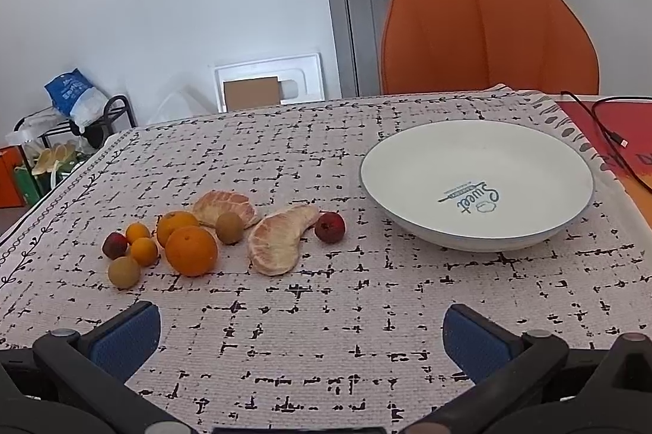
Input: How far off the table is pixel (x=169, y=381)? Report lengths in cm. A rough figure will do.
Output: ~0 centimetres
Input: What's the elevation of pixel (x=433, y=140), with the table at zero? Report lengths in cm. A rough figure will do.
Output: ~3 centimetres
